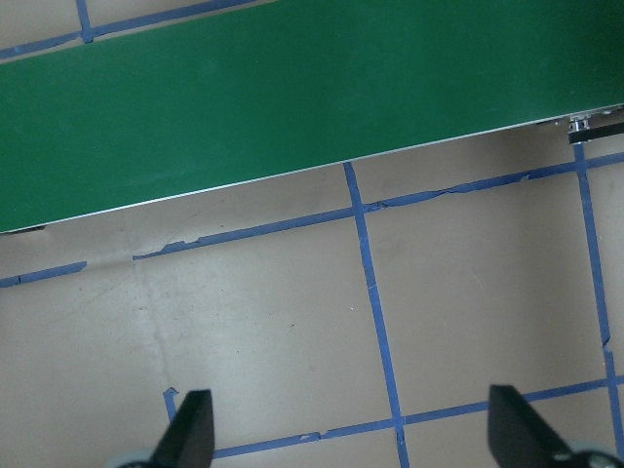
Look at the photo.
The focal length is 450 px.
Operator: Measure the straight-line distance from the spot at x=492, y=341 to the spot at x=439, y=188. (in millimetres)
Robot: 180
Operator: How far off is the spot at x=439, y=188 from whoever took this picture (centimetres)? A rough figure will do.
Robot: 48
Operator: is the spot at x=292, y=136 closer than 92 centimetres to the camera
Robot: Yes
